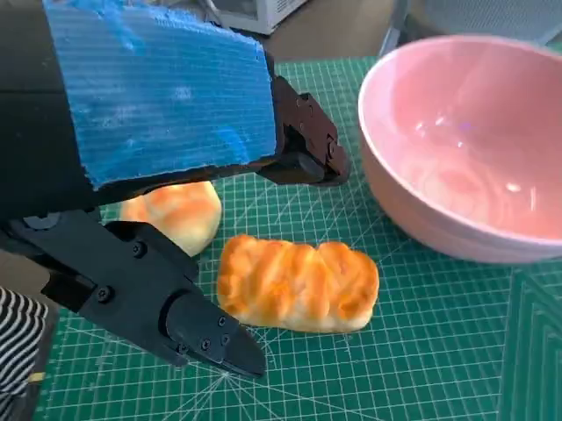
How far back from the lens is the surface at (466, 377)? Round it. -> About 0.23 meters.
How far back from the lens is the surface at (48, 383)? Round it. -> About 0.23 meters.
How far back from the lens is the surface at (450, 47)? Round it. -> About 0.28 meters.
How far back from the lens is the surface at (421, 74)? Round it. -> About 0.30 meters.
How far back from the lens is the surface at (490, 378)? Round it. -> About 0.23 meters.
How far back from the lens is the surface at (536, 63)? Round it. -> About 0.27 meters.
